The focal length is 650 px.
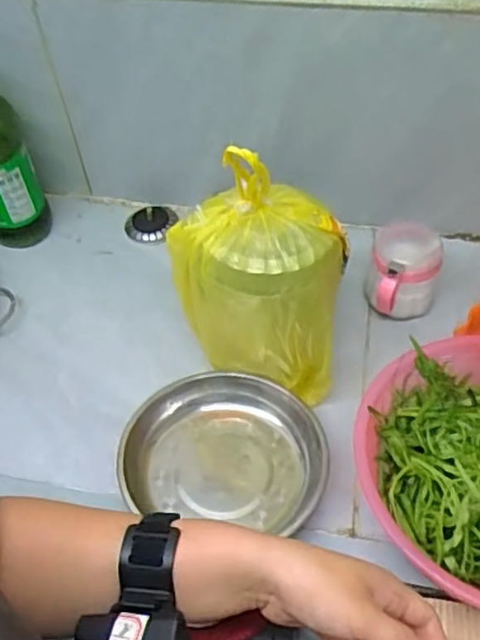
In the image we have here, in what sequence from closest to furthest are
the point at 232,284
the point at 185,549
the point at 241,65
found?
the point at 185,549 < the point at 232,284 < the point at 241,65

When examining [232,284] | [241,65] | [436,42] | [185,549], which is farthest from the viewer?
[241,65]

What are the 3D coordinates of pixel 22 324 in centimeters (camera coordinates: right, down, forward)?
(-28.8, 0.6, 85.4)

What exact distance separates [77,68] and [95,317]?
1.045 ft

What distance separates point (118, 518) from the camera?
442 millimetres

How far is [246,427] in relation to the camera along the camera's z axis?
0.734 metres

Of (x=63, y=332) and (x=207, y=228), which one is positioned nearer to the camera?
(x=207, y=228)

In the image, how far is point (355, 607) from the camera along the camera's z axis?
0.401 metres

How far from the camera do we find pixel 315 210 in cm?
63.4

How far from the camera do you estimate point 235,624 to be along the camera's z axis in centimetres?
125.8

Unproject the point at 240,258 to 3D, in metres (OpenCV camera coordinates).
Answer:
(0.000, -0.058, 0.609)

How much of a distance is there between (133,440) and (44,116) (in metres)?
0.475

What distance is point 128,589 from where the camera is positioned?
416 mm

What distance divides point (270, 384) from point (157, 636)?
36.7 centimetres

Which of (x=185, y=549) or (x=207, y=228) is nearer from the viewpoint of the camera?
(x=185, y=549)

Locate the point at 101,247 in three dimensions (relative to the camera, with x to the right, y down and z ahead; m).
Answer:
(-0.201, -0.105, 0.943)

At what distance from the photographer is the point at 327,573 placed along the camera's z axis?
415 millimetres

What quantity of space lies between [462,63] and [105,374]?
54.7cm

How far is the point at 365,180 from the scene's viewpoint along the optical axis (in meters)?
0.872

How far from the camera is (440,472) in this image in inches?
23.93

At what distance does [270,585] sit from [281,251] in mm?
309

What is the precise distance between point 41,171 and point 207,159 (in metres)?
0.259

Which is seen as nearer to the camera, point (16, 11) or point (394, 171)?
point (16, 11)
